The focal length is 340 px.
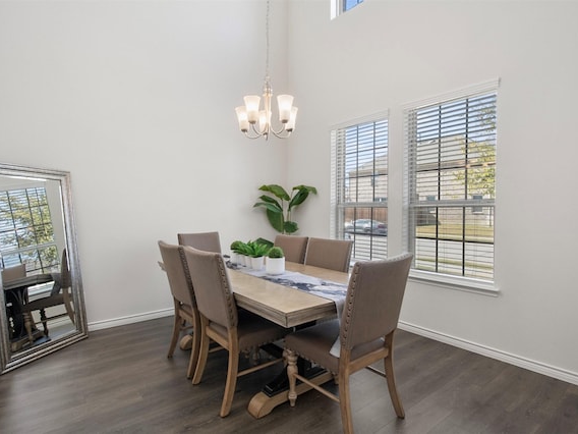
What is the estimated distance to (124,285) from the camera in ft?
12.5

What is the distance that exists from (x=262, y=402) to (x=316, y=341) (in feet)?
1.74

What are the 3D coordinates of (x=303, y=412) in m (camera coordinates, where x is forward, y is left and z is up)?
(2.14, -0.09, -1.23)

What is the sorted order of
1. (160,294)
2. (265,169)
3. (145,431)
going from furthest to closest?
(265,169), (160,294), (145,431)

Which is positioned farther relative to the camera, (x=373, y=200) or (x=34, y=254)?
(x=373, y=200)

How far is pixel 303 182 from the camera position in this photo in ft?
16.2

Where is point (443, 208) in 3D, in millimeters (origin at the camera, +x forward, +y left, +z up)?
(3382, -1535, 86)

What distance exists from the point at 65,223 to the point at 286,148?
3.07 metres

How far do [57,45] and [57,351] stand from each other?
293cm

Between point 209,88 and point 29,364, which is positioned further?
point 209,88

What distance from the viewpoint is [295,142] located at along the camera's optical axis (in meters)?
5.09

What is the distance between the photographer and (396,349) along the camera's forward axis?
3.09 meters

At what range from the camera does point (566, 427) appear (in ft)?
6.62

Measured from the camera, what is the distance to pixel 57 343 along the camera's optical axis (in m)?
3.08

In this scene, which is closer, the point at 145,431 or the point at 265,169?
the point at 145,431

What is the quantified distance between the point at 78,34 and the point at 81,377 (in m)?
3.27

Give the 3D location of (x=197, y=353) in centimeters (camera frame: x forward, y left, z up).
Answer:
(265, 71, -106)

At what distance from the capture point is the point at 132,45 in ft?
12.5

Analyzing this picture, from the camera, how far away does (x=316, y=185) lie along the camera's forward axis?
4.74 metres

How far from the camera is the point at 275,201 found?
4895mm

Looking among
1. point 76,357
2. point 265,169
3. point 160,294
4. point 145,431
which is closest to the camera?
point 145,431

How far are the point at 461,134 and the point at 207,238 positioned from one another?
284 centimetres

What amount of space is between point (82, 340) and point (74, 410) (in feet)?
4.25
